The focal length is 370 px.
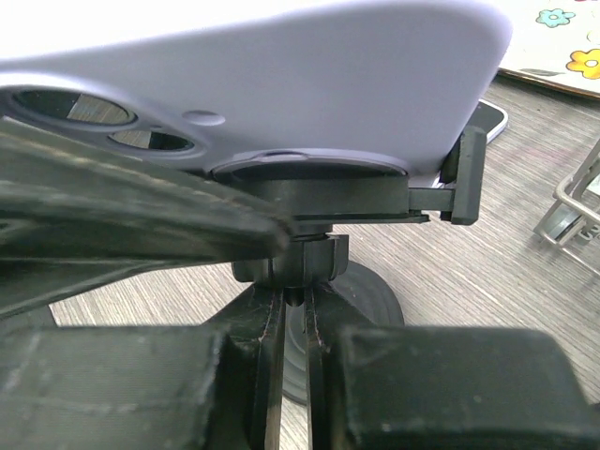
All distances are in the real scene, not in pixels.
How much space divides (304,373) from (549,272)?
0.20 meters

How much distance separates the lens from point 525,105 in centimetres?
35.5

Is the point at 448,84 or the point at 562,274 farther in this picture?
the point at 562,274

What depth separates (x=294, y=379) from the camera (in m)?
0.25

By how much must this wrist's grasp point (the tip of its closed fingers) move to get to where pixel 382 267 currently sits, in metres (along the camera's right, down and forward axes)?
(0.068, 0.017, 0.146)

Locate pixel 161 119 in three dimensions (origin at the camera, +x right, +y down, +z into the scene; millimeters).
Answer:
(-26, -20, 69)

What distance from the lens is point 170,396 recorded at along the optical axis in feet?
0.10

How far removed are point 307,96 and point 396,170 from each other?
40mm

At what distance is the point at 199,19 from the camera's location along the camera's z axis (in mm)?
48

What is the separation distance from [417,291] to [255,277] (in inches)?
8.03

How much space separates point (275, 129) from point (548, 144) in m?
0.34

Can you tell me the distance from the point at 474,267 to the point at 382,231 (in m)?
0.08

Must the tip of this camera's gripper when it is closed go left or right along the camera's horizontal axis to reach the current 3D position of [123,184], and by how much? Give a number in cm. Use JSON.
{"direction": "left", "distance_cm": 2.1}

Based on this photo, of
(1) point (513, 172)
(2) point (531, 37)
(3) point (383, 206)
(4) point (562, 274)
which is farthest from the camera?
(2) point (531, 37)

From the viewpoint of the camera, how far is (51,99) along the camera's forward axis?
0.215ft

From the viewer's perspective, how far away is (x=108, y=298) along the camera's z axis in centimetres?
32.9

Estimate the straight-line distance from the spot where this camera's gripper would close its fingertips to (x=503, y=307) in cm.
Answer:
19.1

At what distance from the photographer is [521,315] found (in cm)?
25.7

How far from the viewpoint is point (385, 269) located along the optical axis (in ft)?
0.96

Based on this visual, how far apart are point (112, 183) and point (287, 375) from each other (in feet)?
0.76

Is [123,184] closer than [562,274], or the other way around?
[123,184]

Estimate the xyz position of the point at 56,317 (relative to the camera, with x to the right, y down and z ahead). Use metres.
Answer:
(-0.221, 0.084, 0.328)

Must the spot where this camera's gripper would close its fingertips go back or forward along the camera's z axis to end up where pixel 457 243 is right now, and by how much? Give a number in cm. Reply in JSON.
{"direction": "forward", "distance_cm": 14.5}

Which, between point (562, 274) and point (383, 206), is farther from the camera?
point (562, 274)

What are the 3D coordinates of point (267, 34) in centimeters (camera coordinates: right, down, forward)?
(-0.5, -2.6, 5.0)

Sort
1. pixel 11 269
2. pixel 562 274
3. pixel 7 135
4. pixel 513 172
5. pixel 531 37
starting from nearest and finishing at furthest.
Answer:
pixel 7 135, pixel 11 269, pixel 562 274, pixel 513 172, pixel 531 37

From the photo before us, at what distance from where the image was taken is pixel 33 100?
63 mm
